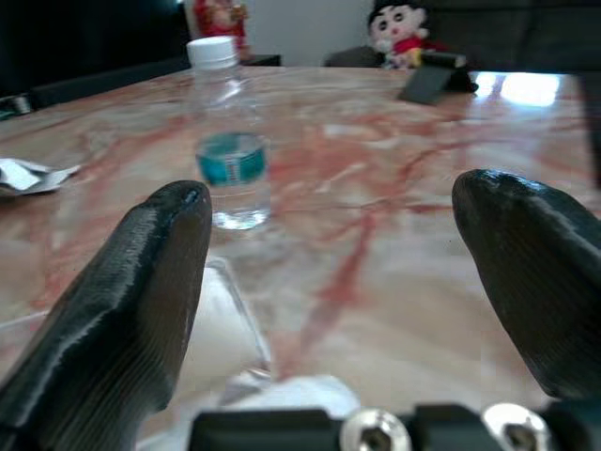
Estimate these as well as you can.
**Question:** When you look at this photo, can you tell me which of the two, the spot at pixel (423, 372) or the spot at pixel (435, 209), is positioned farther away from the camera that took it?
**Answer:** the spot at pixel (435, 209)

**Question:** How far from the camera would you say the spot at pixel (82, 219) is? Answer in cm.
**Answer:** 33.8 cm

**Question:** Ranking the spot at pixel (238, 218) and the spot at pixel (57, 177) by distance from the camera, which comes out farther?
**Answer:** the spot at pixel (57, 177)

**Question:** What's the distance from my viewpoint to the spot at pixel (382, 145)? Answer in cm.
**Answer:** 42.5 cm

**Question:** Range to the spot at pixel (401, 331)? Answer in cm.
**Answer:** 20.4 cm

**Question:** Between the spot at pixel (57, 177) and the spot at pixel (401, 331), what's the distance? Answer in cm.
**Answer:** 39.5 cm

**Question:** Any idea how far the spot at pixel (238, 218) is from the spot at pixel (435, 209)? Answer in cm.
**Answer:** 15.7 cm

